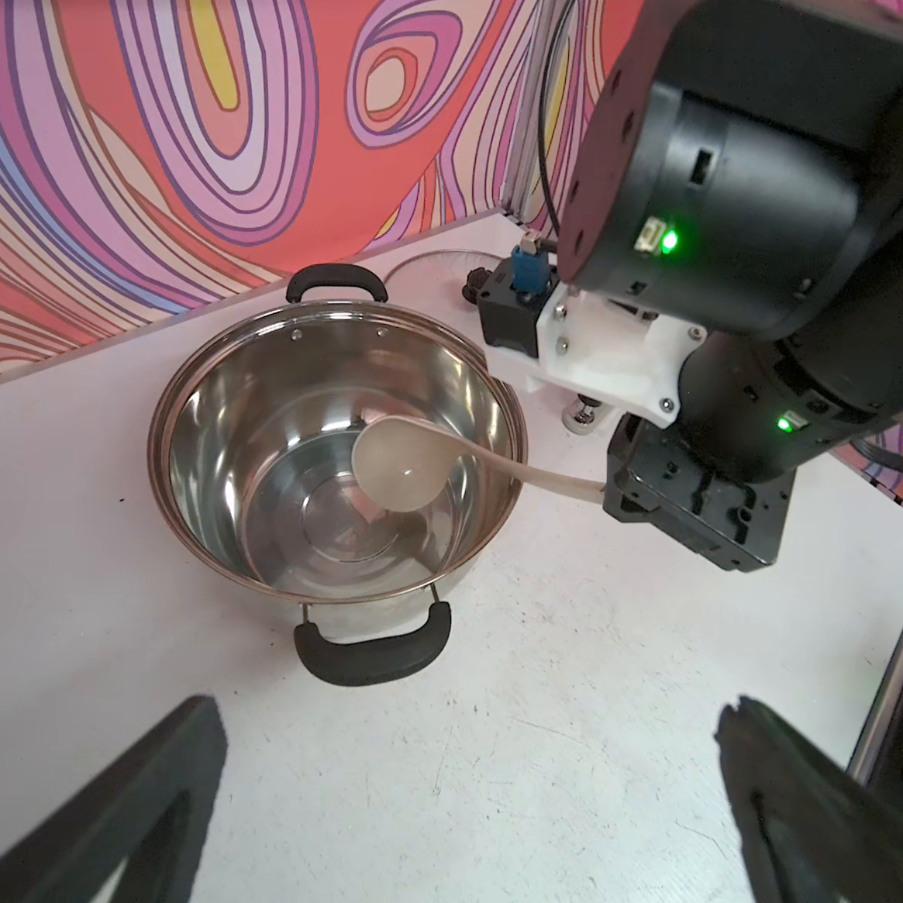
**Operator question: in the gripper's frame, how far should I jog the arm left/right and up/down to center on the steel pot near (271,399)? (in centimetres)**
left by 16.9, down by 8.4

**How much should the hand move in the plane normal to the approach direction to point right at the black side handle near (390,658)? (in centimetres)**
left by 4.4, down by 13.4

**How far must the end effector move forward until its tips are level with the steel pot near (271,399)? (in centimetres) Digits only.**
33.8

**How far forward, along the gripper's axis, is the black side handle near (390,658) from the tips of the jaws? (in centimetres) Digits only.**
13.2

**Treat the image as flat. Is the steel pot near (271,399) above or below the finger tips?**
above

